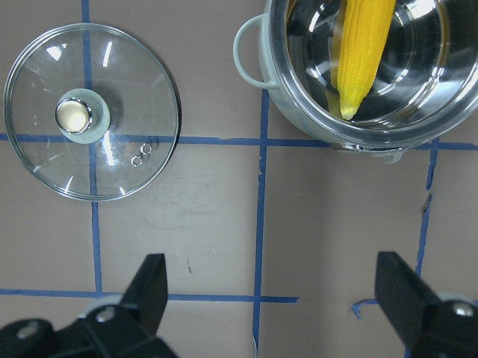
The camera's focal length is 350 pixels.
I'd like to know the vertical offset, gripper frame, from my fingers' line to the pot at column 422, row 95.
0.082 meters up.
distance from fingertips to the corn at column 367, row 22?
About 0.311 meters.
gripper has to go left to reach the pot at column 422, row 95? Reply YES or NO.
NO.
How much more forward travel do the fingers need to be level with the pot at column 422, row 95?
About 0.283 meters.
